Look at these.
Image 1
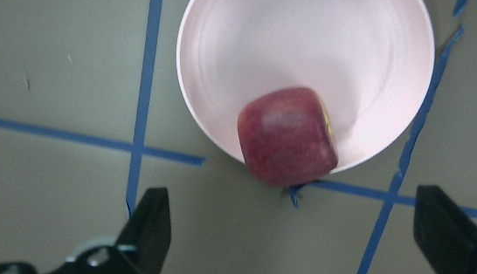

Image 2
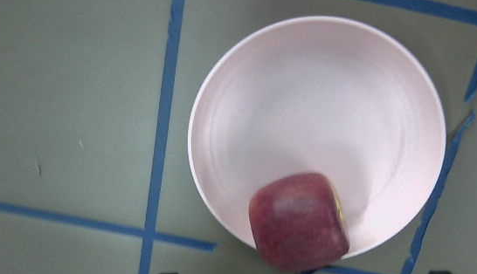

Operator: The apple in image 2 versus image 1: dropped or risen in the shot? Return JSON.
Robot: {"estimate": "dropped"}
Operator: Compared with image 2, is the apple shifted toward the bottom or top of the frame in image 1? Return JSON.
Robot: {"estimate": "top"}
